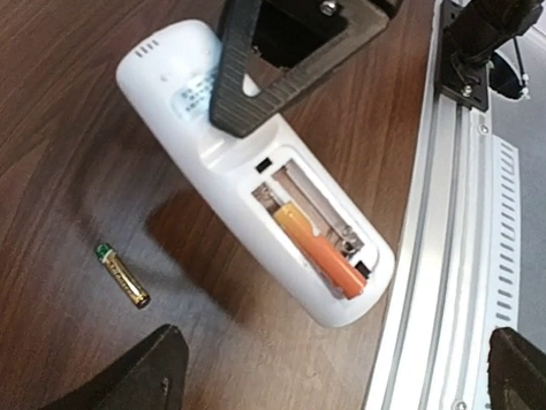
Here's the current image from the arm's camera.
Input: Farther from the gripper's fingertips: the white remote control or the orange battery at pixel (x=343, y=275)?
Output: the white remote control
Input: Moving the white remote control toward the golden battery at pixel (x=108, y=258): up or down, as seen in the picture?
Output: down
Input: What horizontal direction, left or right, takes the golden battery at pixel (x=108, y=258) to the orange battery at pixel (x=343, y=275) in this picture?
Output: right
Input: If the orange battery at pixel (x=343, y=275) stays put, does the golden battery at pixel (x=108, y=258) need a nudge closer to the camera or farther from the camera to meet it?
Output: closer
